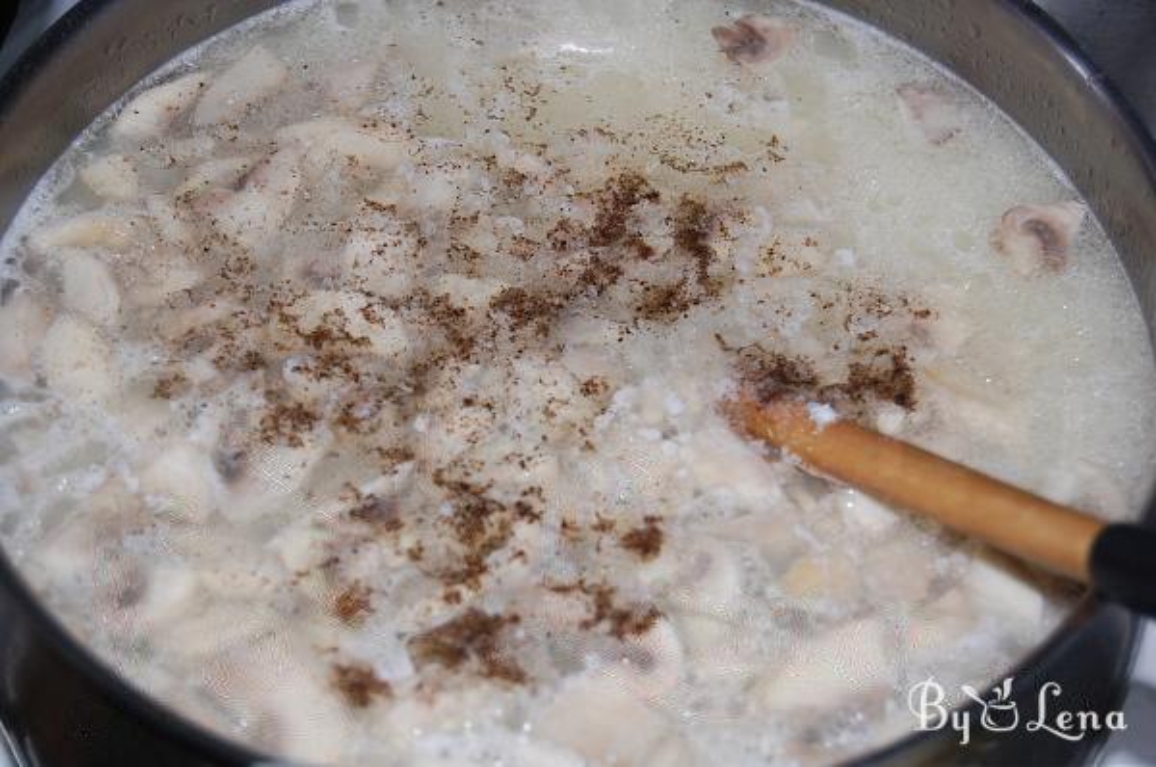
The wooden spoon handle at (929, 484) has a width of 0.5 inches.
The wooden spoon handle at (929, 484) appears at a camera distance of 20.5 inches.
